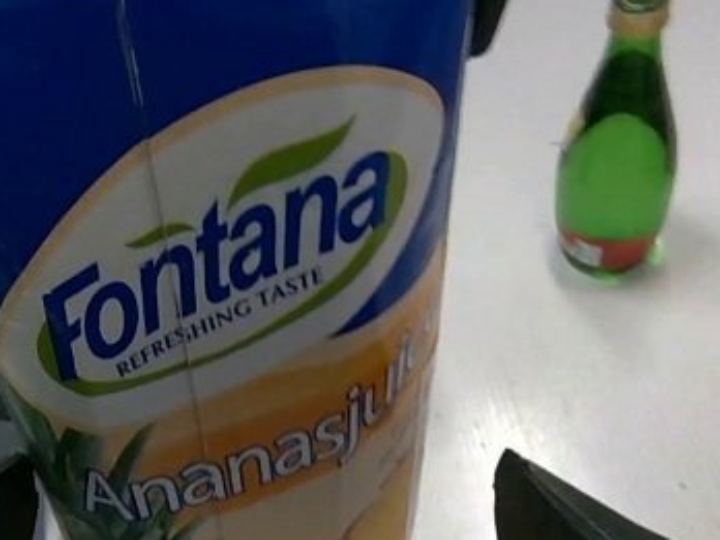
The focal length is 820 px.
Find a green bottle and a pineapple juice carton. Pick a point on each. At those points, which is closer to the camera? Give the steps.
Green bottle: pixel (619, 147), depth: about 44.8 cm
Pineapple juice carton: pixel (164, 102), depth: about 8.9 cm
Depths: 8.9 < 44.8
Answer: pineapple juice carton
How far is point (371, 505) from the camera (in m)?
0.146
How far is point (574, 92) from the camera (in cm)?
62.7
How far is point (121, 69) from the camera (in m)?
0.086
